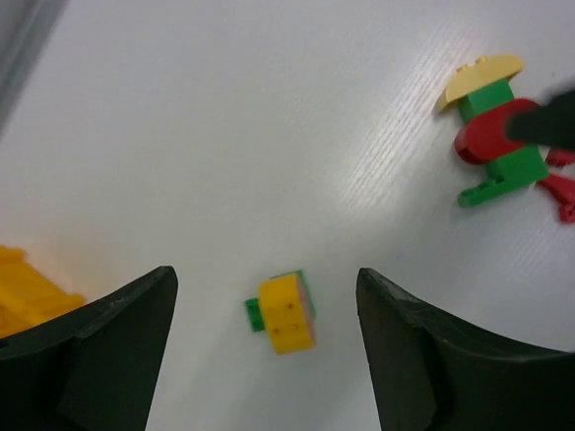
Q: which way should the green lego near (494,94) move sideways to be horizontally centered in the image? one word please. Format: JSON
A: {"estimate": "left"}
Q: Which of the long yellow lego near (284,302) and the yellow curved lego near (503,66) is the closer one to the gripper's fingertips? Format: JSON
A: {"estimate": "long yellow lego"}
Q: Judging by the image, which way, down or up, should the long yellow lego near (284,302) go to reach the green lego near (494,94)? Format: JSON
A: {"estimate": "up"}
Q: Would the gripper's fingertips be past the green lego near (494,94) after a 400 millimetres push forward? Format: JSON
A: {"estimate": true}
